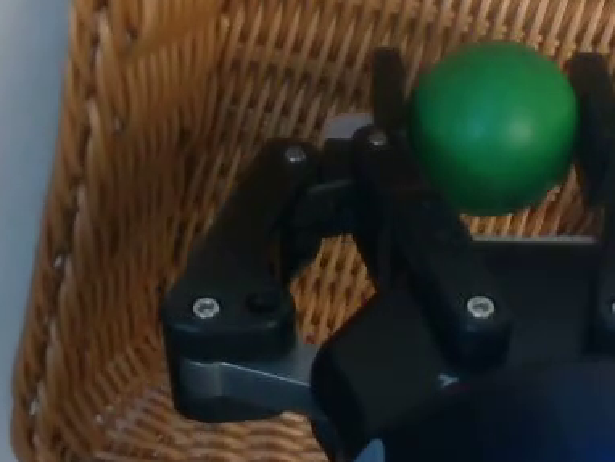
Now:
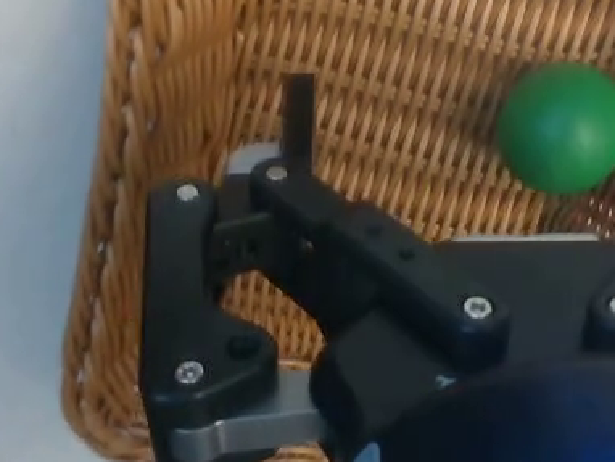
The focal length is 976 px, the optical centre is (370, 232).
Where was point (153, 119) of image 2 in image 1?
[122, 116]
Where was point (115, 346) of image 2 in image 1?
[75, 373]
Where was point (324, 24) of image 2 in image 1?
[320, 10]
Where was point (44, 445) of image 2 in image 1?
out of view
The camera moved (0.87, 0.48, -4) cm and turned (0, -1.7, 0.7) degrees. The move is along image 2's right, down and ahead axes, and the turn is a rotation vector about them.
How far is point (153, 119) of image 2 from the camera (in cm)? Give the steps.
Same point in image 1: (122, 116)
Lens distortion: small
With the camera's turn undone = (122, 116) rotated by (0, 1.7, -0.7) degrees = (151, 120)
Shift in x = 151 − 153 = -2 px, too small to triangulate
Depth by eye ≈ 30.3 cm
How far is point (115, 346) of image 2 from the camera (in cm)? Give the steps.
Same point in image 1: (75, 373)
Lens distortion: small
With the camera's turn undone = (75, 373) rotated by (0, 1.7, -0.7) degrees = (108, 375)
Shift in y = 375 − 346 = 29 px
Pixels from centre = 375 − 232 = 143 px
Depth = (focal length × move down − pixels from centre × move ahead) ÷ shift = (976 × 0.48 − 143 × (-4)) ÷ 29 = (468.48 − (-572)) ÷ 29 = 1040.48 ÷ 29 = 35.9 cm
